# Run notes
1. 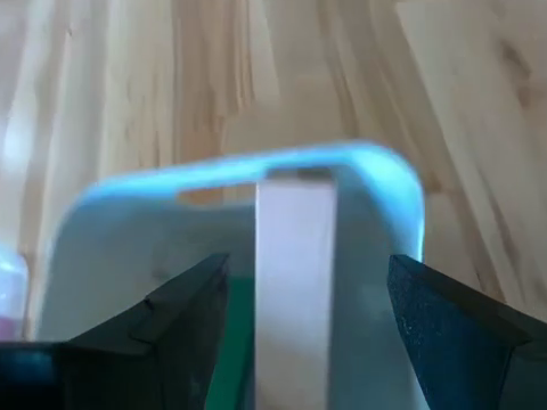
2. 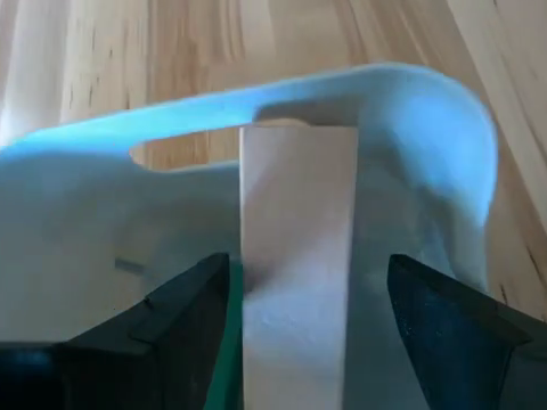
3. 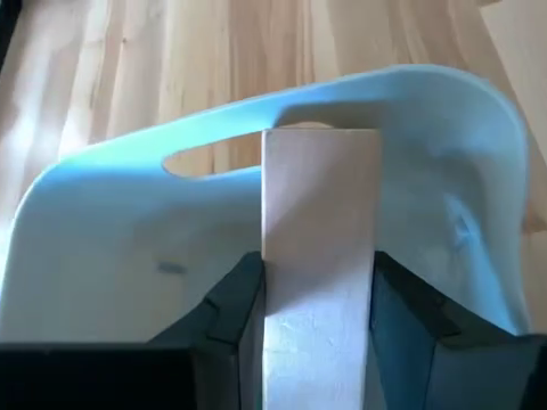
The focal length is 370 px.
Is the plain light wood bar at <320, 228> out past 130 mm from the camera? No
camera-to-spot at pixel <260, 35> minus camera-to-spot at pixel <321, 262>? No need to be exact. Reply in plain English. The spot at pixel <260, 35> is 182 mm farther back.
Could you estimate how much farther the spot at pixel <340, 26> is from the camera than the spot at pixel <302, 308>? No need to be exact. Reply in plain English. The spot at pixel <340, 26> sits 159 mm further back.
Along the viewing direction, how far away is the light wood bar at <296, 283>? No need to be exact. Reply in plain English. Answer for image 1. 104 mm, roughly.
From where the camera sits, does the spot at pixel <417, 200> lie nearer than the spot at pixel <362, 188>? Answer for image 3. No
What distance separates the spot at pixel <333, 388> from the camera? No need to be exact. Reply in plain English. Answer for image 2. Looks like 104 mm.
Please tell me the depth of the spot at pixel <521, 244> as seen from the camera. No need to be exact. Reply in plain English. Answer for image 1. 177 mm.
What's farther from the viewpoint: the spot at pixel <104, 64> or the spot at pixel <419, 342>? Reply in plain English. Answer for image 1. The spot at pixel <104, 64>, by depth.
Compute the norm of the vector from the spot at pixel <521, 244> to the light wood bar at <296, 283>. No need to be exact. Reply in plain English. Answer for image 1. It's about 136 mm.
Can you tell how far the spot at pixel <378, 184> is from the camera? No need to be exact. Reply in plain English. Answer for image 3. Maybe 90 mm.
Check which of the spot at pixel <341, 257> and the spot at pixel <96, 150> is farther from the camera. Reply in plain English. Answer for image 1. the spot at pixel <96, 150>
